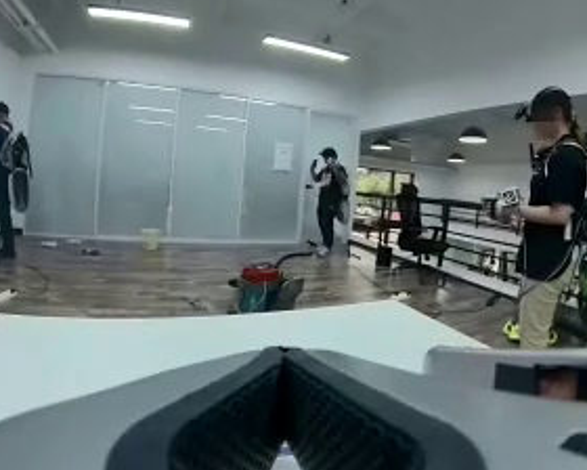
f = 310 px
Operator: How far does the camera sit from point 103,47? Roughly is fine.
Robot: 3.64 metres.
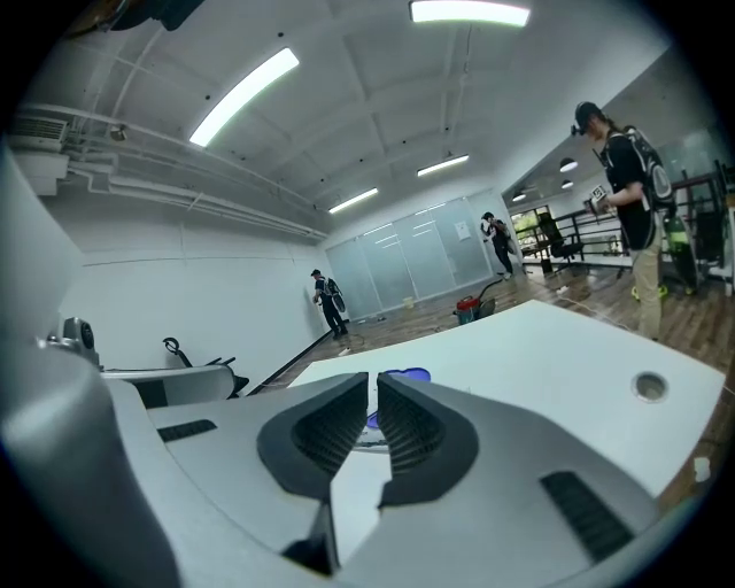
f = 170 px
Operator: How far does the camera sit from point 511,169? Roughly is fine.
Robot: 2.82 metres.
